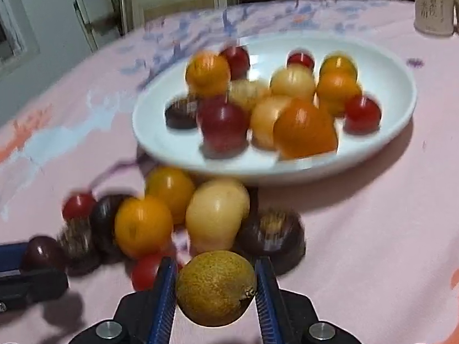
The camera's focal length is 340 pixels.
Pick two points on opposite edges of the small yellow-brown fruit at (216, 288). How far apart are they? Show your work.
Physical size ~ 2.7 cm
Edges: (216, 250), (216, 327)
Apparent size = 327 - 250 = 77 px
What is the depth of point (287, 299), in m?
0.095
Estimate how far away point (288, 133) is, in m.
0.211
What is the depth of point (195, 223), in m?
0.188
